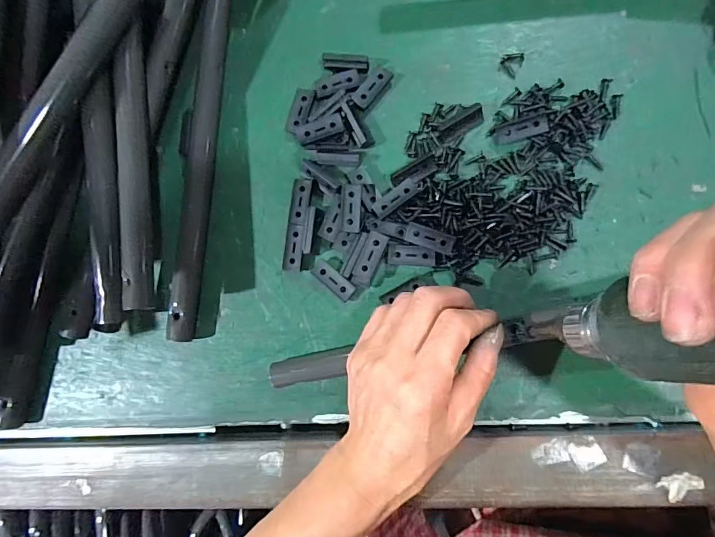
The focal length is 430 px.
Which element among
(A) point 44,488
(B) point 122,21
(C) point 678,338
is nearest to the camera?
(C) point 678,338

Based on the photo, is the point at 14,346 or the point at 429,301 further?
the point at 14,346

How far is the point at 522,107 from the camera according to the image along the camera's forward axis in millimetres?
312

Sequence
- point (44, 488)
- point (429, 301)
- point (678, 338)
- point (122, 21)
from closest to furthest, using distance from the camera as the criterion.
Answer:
point (678, 338)
point (429, 301)
point (122, 21)
point (44, 488)

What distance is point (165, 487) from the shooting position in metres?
0.31

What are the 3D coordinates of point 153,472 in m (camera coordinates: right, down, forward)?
(-0.150, 0.151, 0.321)

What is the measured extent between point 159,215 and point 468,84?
10.39 inches

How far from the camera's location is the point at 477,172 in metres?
0.31

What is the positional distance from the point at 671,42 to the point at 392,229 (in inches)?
9.79

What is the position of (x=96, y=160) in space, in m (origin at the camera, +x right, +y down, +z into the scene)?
(-0.179, -0.074, 0.300)

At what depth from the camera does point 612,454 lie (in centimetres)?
27.1

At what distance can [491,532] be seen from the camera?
29.4cm

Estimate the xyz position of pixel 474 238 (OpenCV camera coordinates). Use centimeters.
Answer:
(8.4, -2.2, 30.1)

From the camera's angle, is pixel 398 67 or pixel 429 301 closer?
pixel 429 301

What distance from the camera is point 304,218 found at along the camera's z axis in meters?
0.32

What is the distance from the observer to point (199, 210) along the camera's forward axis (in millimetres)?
334

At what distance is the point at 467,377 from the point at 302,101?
0.774 ft

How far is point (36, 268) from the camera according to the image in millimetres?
335

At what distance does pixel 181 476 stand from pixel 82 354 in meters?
0.13

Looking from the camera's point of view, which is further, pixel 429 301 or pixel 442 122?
pixel 442 122

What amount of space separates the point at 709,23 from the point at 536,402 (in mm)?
304

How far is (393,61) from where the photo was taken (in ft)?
1.08
